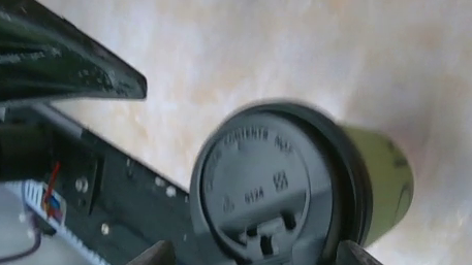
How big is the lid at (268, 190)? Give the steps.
Physical span ≈ 7.4 cm
Edges: (221, 127), (322, 263)
Span in the image = √((322 - 221)² + (263 - 127)²) = 169 px
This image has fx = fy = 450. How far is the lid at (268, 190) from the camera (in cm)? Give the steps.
Distance from the camera = focal length · physical span / span in the image = 450 · 7.4 / 169 = 19.7 cm
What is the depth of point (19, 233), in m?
0.574
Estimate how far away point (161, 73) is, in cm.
39.2
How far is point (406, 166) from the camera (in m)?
0.261
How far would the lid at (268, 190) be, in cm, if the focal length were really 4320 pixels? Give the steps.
Distance from the camera = focal length · physical span / span in the image = 4320 · 7.4 / 169 = 189.2 cm
